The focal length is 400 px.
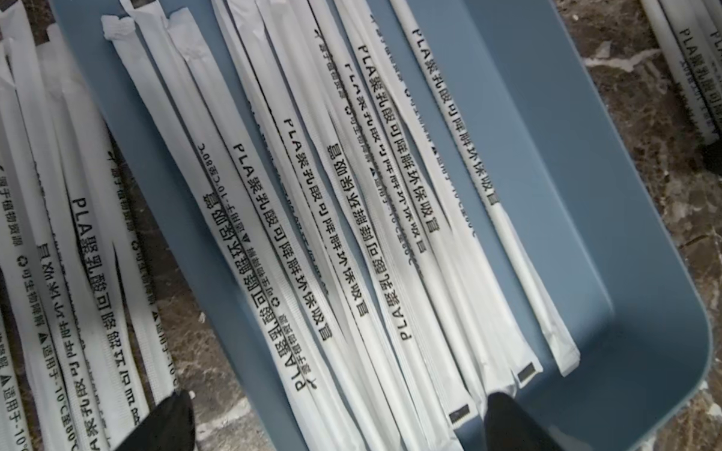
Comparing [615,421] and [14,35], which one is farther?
[615,421]

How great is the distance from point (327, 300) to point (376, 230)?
0.038 meters

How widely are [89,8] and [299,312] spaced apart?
0.149 m

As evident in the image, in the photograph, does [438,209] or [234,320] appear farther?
[438,209]

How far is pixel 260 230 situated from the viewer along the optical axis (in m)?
0.180

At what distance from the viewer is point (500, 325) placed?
20.8 centimetres

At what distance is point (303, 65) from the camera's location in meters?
0.179

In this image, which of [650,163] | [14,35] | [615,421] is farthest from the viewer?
[650,163]

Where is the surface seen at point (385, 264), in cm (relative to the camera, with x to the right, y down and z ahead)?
(1.1, 1.6, 19.0)

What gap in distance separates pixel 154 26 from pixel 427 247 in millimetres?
157

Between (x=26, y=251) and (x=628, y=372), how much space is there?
0.273 meters

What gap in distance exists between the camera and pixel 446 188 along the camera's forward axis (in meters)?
0.199

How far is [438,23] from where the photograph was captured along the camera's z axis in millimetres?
205

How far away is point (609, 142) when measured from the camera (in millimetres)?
187

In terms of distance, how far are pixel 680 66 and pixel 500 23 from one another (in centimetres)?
12.9

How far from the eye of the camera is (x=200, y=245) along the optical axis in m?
0.166

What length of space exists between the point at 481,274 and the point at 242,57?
14.8cm

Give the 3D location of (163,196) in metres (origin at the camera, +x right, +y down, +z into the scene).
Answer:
(-0.079, -0.011, 0.156)

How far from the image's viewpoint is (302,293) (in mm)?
180

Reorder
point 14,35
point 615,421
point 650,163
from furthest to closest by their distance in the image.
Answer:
point 650,163, point 615,421, point 14,35

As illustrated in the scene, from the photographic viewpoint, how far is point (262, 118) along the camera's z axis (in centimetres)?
17.5

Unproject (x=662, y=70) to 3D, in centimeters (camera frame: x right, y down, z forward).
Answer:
(17.9, -8.8, 24.8)

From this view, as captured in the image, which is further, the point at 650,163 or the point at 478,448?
the point at 650,163
